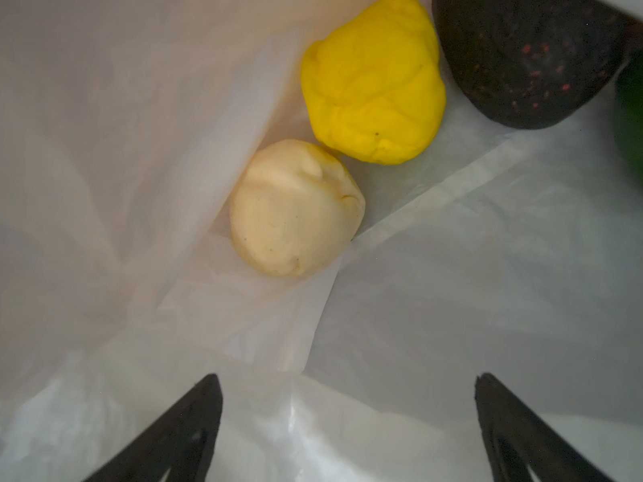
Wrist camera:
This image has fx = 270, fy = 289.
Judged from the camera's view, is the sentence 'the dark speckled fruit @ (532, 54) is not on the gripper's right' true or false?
false
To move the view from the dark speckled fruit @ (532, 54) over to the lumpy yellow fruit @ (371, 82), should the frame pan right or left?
left
